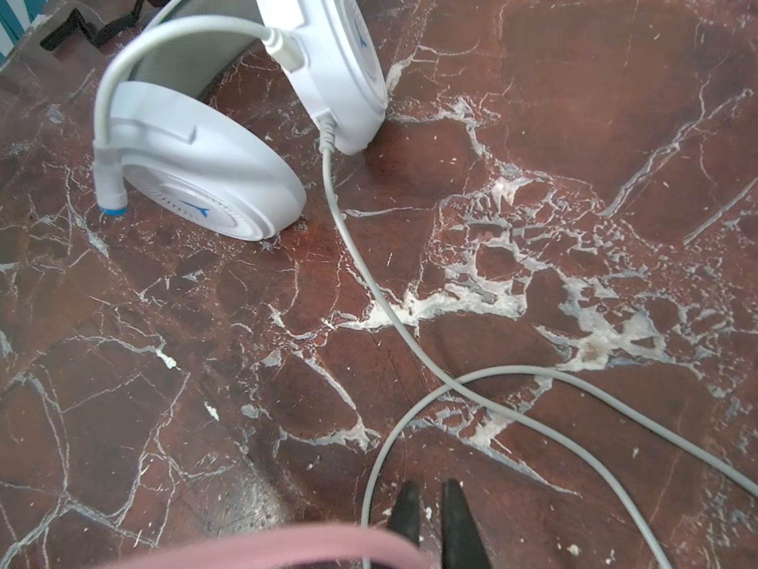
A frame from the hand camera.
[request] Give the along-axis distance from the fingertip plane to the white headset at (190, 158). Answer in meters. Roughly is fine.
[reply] ~0.11 m.
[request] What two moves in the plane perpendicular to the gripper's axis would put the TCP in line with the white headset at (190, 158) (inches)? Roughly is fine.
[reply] 4 in left; 3 in up.
